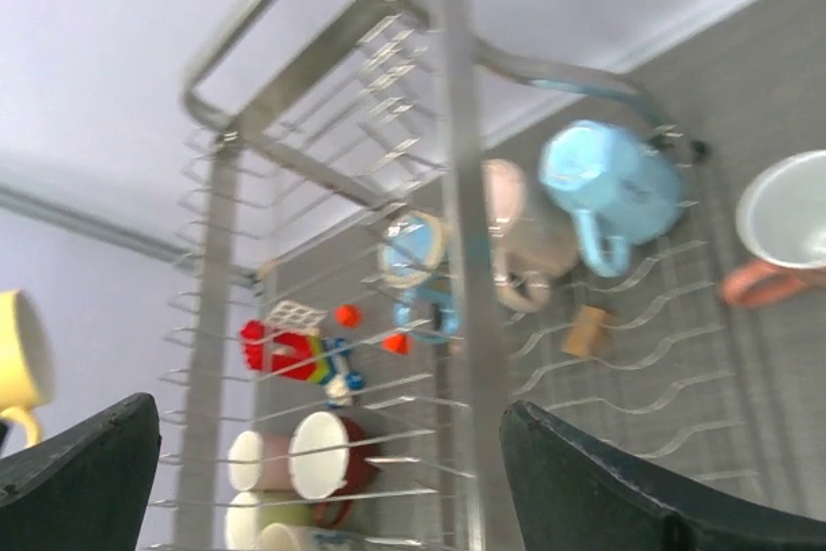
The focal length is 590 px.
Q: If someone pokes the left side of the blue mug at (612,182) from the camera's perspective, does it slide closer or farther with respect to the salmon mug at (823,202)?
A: Closer.
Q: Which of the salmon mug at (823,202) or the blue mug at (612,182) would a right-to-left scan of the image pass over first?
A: The salmon mug.
